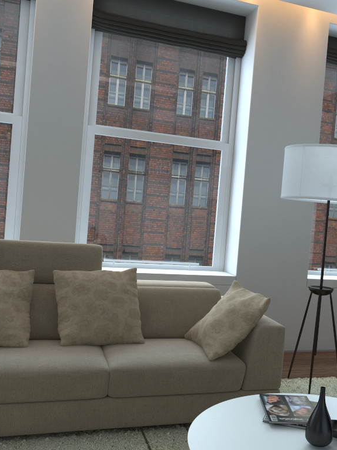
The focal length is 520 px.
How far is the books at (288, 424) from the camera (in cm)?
219.5
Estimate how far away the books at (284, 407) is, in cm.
220.1
